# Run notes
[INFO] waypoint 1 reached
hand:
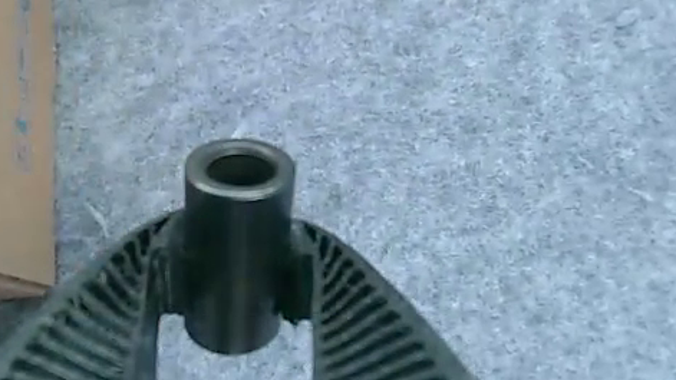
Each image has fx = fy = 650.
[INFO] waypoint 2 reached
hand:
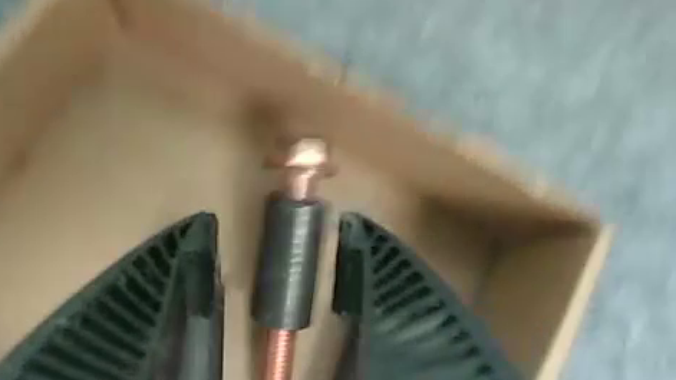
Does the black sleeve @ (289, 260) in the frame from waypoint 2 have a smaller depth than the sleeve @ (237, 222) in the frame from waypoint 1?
No.
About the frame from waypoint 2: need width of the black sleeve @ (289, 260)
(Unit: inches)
0.6 in.
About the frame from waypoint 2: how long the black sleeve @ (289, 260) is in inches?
1.4 in.
